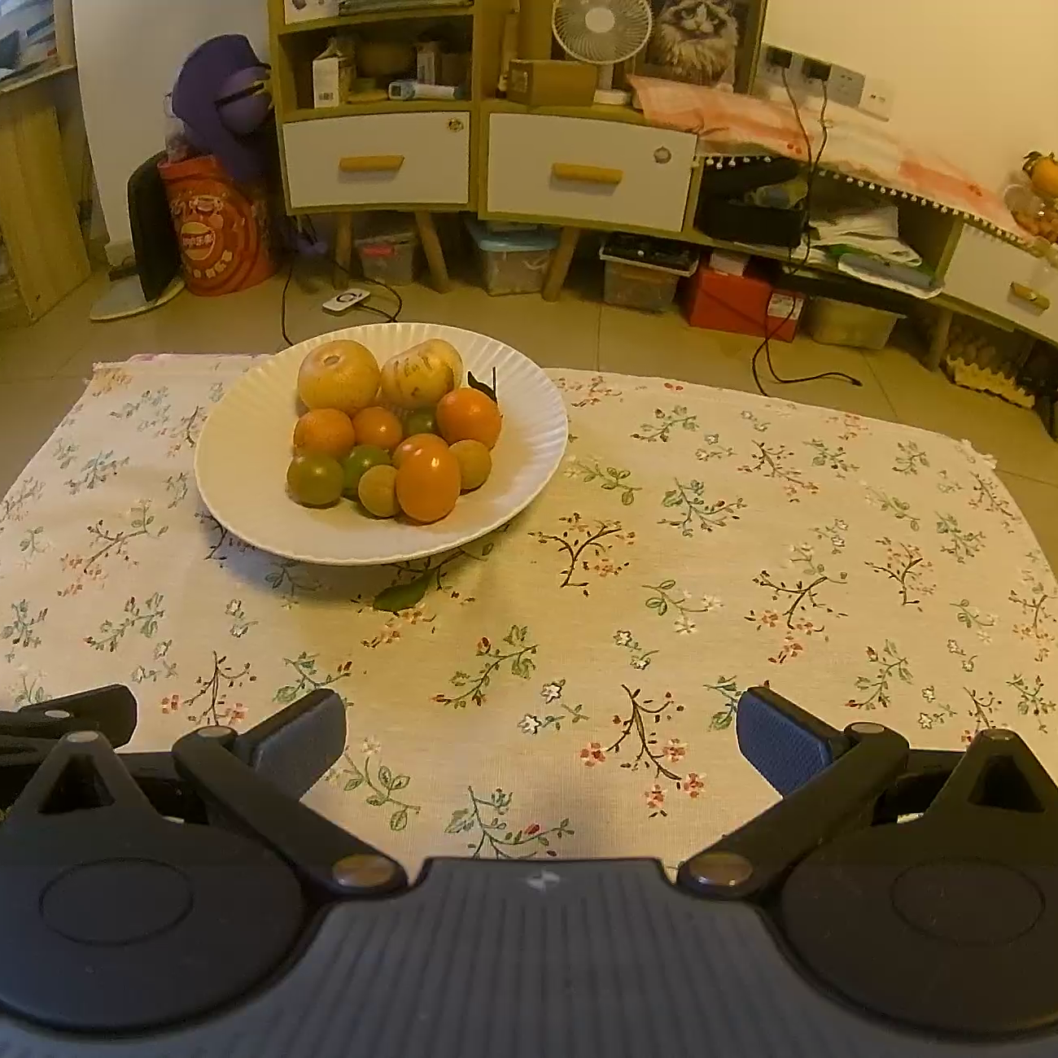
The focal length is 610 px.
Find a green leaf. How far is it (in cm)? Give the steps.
Location: (399, 596)
Edges: (374, 608), (430, 585)
Span in the image = sqrt((430 - 374)^2 + (608 - 585)^2) = 61 px
Real span: about 3.1 cm
Depth = focal length * real span / span in the image = 610 * 3.1 / 61 = 31.0 cm
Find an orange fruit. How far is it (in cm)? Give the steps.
Location: (466, 413)
Edges: (435, 411), (501, 421)
Span in the image = sqrt((501 - 435)^2 + (421 - 411)^2) = 67 px
Real span: about 3.8 cm
Depth = focal length * real span / span in the image = 610 * 3.8 / 67 = 34.6 cm
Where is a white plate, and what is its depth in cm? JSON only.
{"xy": [241, 465], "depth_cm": 31.3}
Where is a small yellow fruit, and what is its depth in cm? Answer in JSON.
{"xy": [340, 373], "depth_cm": 33.3}
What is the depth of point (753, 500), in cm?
35.5
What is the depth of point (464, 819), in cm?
22.9
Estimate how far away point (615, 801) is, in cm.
23.6
